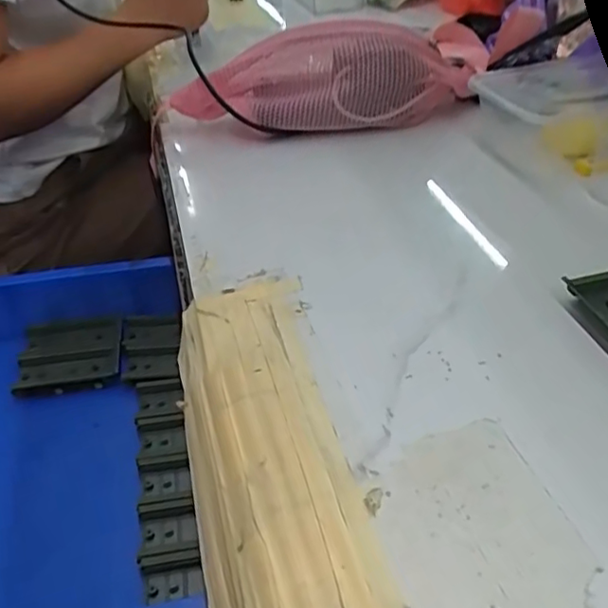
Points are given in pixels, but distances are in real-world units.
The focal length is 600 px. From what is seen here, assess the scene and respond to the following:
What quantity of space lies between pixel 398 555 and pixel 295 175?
0.435m

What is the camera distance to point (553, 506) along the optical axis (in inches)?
11.36

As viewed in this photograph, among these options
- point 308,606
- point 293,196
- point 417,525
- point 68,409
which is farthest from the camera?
point 293,196

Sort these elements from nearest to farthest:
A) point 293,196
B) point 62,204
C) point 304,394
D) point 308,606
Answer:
point 308,606, point 304,394, point 293,196, point 62,204

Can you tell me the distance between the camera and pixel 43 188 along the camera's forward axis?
762 millimetres

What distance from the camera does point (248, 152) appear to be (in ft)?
1.983

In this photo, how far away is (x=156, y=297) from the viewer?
63.7cm

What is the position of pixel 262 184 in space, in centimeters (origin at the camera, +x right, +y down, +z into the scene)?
(-4.3, -12.6, 63.5)

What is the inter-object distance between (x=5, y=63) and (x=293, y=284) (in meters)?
0.410

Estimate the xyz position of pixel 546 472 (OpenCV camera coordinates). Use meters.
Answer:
(0.122, 0.085, 0.304)

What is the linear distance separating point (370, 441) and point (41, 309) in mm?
431

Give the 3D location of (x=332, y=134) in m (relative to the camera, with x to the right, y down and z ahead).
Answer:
(0.029, -0.169, 0.599)

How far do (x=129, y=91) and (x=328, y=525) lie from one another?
686 mm

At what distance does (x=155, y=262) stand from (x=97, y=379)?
129 mm

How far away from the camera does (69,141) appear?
2.523 feet

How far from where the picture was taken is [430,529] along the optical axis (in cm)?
28.0

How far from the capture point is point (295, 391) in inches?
13.48

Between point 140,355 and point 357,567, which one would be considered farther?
point 140,355

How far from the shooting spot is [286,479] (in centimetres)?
29.7

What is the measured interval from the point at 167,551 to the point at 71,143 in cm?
54.2

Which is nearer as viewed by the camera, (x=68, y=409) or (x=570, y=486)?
(x=570, y=486)

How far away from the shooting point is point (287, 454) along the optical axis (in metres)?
0.310

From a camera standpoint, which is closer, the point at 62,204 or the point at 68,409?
the point at 68,409
